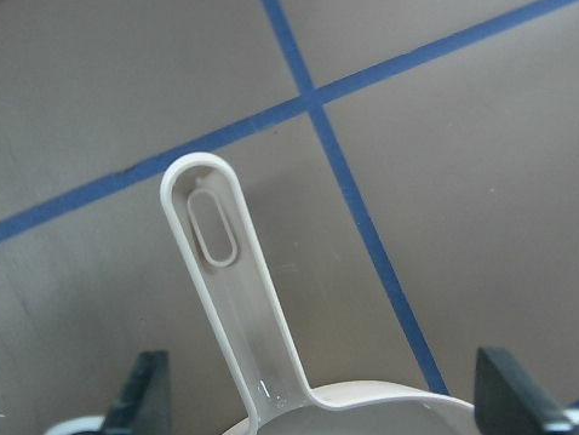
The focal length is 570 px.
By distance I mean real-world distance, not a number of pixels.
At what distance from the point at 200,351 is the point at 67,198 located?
0.111m

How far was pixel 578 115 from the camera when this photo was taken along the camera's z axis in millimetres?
354

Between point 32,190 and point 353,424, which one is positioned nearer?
point 32,190

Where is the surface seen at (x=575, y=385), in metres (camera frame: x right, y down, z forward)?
(0.176, 0.103, 0.348)

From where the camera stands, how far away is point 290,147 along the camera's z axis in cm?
32.5

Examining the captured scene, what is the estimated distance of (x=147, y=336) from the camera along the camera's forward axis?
30.8cm

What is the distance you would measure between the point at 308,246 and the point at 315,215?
0.061 feet

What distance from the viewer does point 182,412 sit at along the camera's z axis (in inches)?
12.20

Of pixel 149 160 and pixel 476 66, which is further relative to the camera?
pixel 476 66

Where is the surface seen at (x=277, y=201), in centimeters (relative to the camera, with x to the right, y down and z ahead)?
(-0.7, -0.9, 32.3)

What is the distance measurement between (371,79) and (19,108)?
19.6 centimetres

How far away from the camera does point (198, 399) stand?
1.022 ft

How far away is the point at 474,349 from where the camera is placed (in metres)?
0.338

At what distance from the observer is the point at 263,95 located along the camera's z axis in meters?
0.323

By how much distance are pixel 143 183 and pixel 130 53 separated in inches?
2.84

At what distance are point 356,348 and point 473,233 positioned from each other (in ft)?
0.321

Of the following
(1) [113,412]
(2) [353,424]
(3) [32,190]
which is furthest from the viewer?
(2) [353,424]

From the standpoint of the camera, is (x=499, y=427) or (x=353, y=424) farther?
(x=353, y=424)

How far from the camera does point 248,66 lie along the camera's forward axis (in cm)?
32.3

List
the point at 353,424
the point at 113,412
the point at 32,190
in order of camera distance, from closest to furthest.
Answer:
1. the point at 113,412
2. the point at 32,190
3. the point at 353,424

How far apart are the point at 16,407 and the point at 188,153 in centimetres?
16.3

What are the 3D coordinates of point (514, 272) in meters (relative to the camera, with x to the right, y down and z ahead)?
(0.136, 0.033, 0.344)

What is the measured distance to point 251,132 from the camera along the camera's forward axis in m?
0.322
